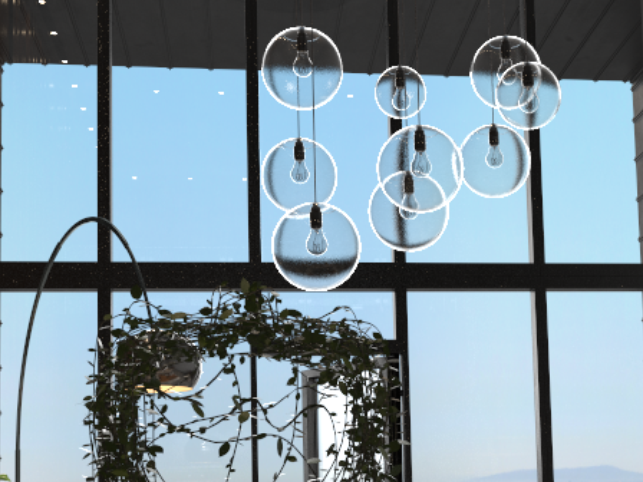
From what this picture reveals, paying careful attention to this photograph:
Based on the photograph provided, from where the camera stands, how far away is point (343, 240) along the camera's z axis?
3.36 metres

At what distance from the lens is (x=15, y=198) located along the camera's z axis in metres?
7.61

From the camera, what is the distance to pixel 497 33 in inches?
316

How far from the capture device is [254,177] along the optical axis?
25.0ft

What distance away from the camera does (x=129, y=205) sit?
764 centimetres

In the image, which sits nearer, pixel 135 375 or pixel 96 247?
pixel 135 375

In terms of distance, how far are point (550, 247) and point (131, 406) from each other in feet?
21.3

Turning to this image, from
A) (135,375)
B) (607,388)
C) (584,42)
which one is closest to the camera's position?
(135,375)

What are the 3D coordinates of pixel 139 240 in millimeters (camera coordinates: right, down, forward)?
(-1052, 8, 7591)

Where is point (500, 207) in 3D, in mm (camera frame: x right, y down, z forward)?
(1105, -209, 7774)

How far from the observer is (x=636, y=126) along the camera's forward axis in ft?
26.1

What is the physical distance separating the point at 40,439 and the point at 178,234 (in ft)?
4.68

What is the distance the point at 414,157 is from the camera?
340 centimetres

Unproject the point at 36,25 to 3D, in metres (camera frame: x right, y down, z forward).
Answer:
(-1.65, -1.25, 7.84)

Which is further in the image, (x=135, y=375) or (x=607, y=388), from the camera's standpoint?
(x=607, y=388)

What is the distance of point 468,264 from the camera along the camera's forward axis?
24.8 ft

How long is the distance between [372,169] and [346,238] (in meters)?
4.43

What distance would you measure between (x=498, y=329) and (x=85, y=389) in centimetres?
246

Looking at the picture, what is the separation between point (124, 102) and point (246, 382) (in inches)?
71.4

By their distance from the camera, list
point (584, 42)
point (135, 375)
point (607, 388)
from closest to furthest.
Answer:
point (135, 375) < point (607, 388) < point (584, 42)

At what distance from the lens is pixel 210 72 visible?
7.85m

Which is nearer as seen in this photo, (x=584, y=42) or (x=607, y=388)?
(x=607, y=388)

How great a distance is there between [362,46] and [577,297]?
2038mm
